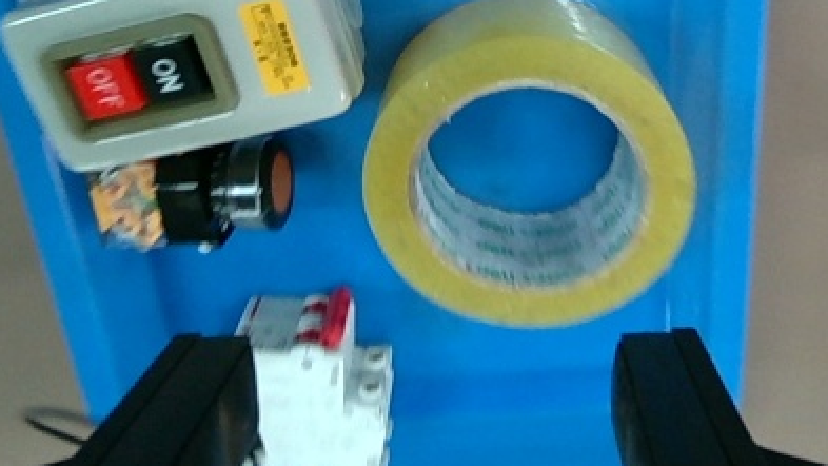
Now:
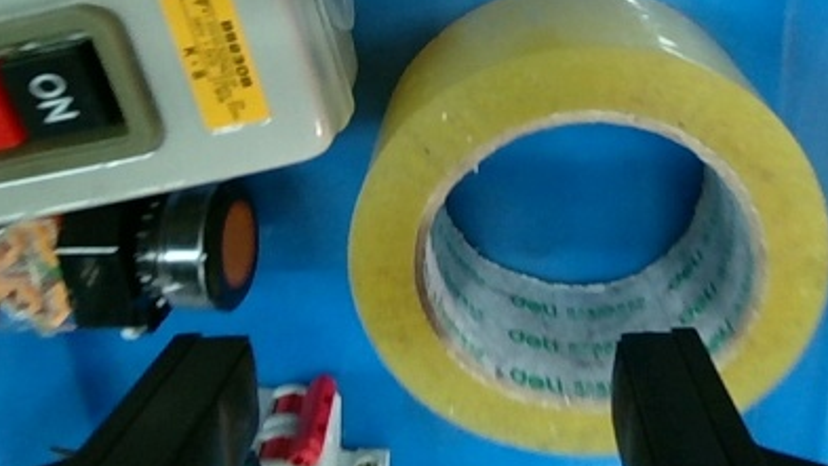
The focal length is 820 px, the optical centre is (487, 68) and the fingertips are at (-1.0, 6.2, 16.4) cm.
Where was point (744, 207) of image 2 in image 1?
[632, 144]
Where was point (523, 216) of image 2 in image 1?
[480, 151]
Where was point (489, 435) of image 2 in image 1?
[463, 311]
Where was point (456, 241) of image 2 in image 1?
[438, 180]
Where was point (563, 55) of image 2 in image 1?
[506, 42]
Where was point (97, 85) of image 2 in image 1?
[196, 66]
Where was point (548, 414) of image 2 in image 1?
[504, 296]
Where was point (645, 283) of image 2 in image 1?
[578, 211]
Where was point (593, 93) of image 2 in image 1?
[525, 68]
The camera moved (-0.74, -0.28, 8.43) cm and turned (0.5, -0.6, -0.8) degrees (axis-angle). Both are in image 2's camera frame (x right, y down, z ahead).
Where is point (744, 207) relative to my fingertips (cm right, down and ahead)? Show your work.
Match in image 1: (632, 144)
Lens distortion: small
Without the rotation = (632, 144) rotated by (-0.5, 0.6, 0.8) degrees = (640, 153)
Parallax in x = 640 - 744 = -104 px
Pixels from centre = 640 - 487 = 153 px
Depth = (focal length × move right - pixels from centre × move ahead) / parallax = (820 × (-0.74) - 153 × 8.43) / (-104) = (-606.8 - 1289.79) / (-104) = -1896.59 / (-104) = 18.2 cm
Right of the camera = (x - centre x) × depth / focal length = (744 - 487) × 18.2 / 820 = 5.7 cm
Down from the camera = (y - centre y) × depth / focal length = (207 - 68) × 18.2 / 820 = 3.1 cm
From the fingertips = (right, down, depth) - fingertips = (5.7, 3.1, 18.2) - (-1.0, 6.2, 16.4) = (6.7, -3.1, 1.8) cm
Between the fingers? no
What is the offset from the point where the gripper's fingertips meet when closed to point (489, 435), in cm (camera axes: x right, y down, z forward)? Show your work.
Match in image 1: (463, 311)
Lens distortion: small
Without the rotation = (463, 311) rotated by (-0.5, 0.6, 0.8) degrees = (468, 318)
Parallax in y = 318 - 435 = -117 px
Pixels from centre = 318 - 68 = 250 px
Depth = (focal length × move down - pixels from centre × move ahead) / parallax = (820 × (-0.28) - 250 × 8.43) / (-117) = (-229.6 - 2107.5) / (-117) = -2337.1 / (-117) = 20.0 cm
Right of the camera = (x - centre x) × depth / focal length = (489 - 487) × 20.0 / 820 = 0.0 cm
Down from the camera = (y - centre y) × depth / focal length = (435 - 68) × 20.0 / 820 = 9.0 cm
From the fingertips = (right, down, depth) - fingertips = (0.0, 9.0, 20.0) - (-1.0, 6.2, 16.4) = (1.0, 2.8, 3.6) cm
Between the fingers? no
